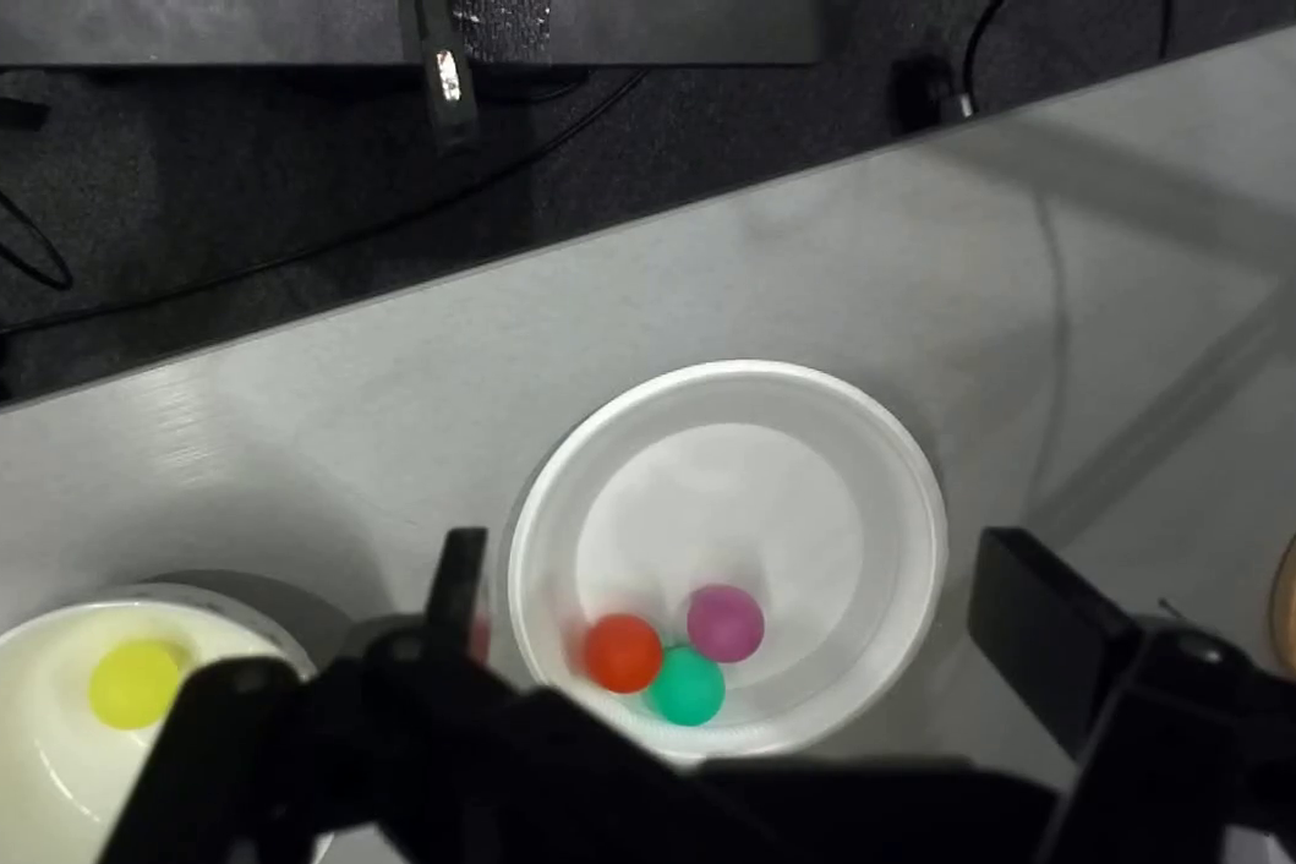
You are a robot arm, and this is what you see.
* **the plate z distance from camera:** 46.2 cm
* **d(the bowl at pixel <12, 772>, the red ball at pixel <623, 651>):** 29.4 cm
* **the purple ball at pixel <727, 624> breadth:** 3.8 cm
